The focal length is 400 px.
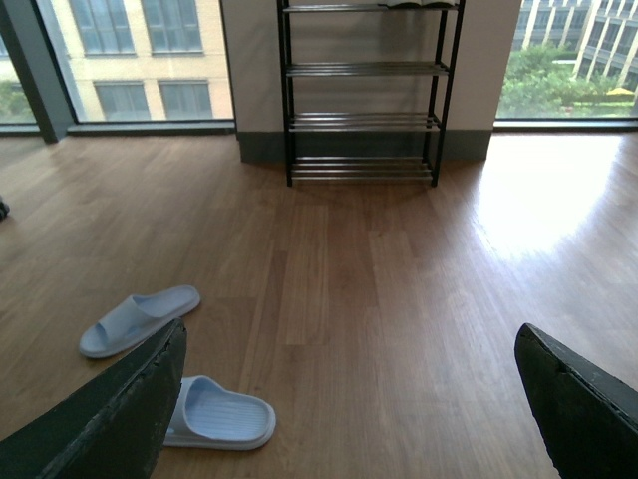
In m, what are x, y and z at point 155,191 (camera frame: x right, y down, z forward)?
(-0.553, -0.178, 1.331)

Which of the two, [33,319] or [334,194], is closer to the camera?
[33,319]

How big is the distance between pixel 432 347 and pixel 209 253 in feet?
1.92

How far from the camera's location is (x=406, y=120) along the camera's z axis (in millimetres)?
1452

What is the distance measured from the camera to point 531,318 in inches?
32.04

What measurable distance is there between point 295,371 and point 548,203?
99.8 centimetres

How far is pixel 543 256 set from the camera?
997 mm

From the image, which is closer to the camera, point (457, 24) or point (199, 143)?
point (457, 24)

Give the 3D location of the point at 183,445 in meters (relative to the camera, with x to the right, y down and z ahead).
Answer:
(-0.205, 0.304, 0.595)

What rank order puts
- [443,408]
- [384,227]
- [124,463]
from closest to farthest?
[124,463] < [443,408] < [384,227]

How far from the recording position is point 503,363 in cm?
71.8

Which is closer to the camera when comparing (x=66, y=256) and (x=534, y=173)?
(x=66, y=256)

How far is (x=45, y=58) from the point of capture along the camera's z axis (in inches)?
66.02

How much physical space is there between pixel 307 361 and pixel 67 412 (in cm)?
68.4

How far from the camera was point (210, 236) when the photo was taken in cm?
109.1

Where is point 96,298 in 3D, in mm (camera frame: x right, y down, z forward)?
(-493, 121, 871)

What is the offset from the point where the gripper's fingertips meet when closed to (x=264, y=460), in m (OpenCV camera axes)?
(-0.088, 0.293, 0.476)

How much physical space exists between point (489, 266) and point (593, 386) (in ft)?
3.16

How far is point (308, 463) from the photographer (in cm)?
57.3

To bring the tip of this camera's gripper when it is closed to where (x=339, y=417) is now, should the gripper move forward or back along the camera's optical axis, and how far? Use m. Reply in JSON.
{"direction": "forward", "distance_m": 0.531}

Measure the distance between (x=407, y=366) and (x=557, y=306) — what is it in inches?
15.22

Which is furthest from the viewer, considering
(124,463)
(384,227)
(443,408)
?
(384,227)

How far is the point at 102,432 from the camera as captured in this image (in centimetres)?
6.6

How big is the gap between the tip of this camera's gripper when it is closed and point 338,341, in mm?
686

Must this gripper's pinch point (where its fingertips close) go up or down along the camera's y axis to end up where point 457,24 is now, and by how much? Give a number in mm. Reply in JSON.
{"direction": "up", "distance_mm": 696}

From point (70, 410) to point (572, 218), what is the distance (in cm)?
134.9

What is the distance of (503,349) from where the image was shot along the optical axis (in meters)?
0.74
